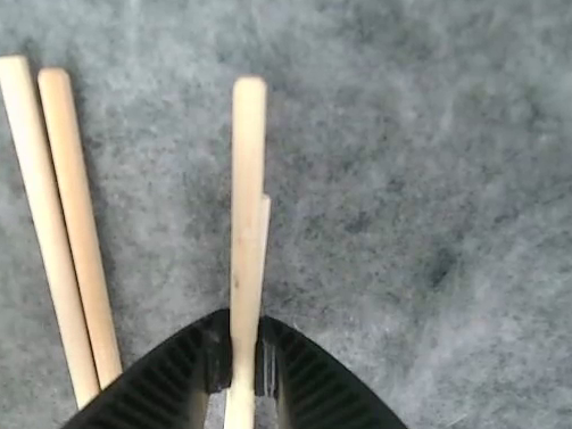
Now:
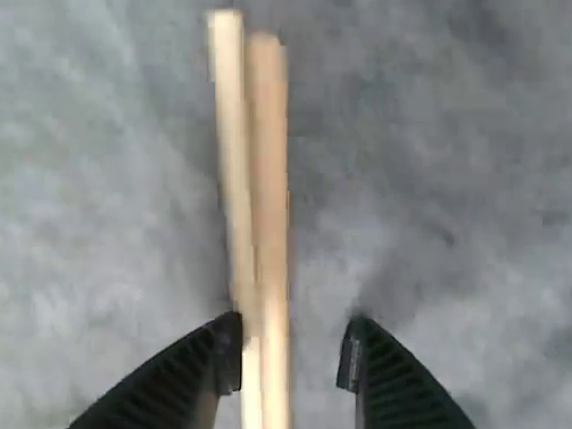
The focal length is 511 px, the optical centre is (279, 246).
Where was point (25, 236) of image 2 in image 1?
out of view
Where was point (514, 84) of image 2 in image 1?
[283, 104]
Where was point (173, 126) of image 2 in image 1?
out of view
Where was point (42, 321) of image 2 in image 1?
out of view
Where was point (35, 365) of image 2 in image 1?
out of view
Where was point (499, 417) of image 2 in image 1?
out of view
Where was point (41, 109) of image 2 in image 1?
out of view
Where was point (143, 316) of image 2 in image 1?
out of view
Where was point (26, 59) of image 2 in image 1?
out of view
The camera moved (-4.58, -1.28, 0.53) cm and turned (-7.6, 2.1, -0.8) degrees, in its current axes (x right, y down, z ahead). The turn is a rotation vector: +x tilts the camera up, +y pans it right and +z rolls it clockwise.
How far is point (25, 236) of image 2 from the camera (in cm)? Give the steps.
In image 1: out of view, so can't triangulate
Estimated depth ≈ 11.0 cm
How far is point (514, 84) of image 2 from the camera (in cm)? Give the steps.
In image 1: (283, 104)
Lens distortion: small
Without the rotation = (283, 104) rotated by (7.6, -2.1, 0.8) degrees = (267, 28)
Disparity in x = 267 - 514 = -247 px
Pixels from centre = 267 - 279 = -12 px
Depth = (focal length · move right - pixels from centre · move ahead) / disparity = (511 · (-4.58) - (-12) · 0.53) / (-247) = (-2340.38 - (-6.36)) / (-247) = -2334.02 / (-247) = 9.4 cm
